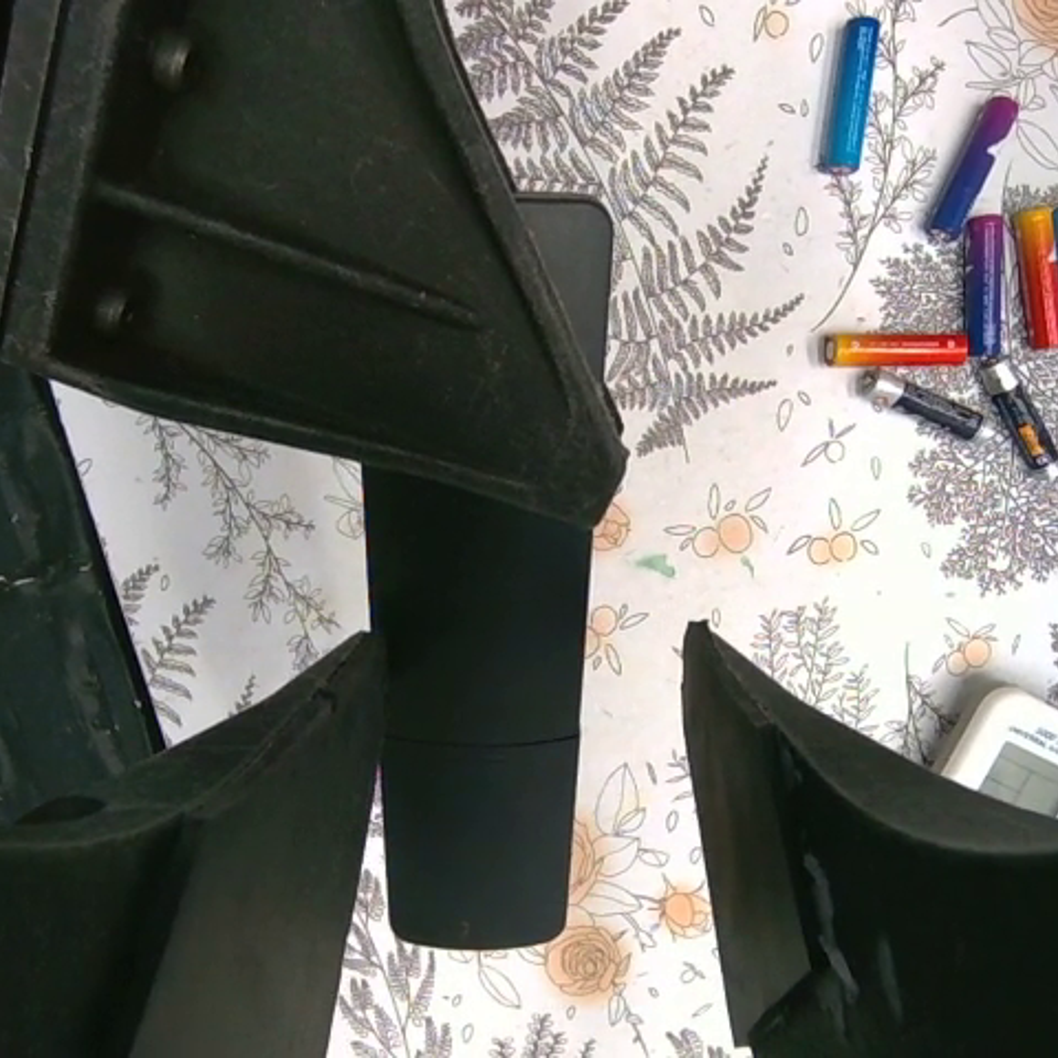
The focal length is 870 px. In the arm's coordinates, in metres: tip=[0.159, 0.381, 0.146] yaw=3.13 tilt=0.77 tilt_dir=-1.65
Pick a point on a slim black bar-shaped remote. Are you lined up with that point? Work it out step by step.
Slim black bar-shaped remote: at (477, 728)
Where the gripper would land, going straight down: (534, 648)
Gap right in the image ≈ -0.010 m
Gap up in the image ≈ -0.015 m
Image right, in the arm's axes = (cos(yaw), sin(yaw)) = (cos(3.13), sin(3.13)) = (-1.000, 0.012)
Image up, in the arm's axes = (-sin(yaw), cos(yaw)) = (-0.012, -1.000)
Move = gap right × image right + gap up × image up = -0.010 × (-1.000, 0.012) + (-0.015) × (-0.012, -1.000) = (0.010, 0.015) m
Target = tip + move = (0.159, 0.381) + (0.010, 0.015) = (0.169, 0.396) m
Distance to move = √(0.010² + 0.015²) = 0.018 m
Lined up (within 0.02 m)? 0.018 < 0.02, so yes
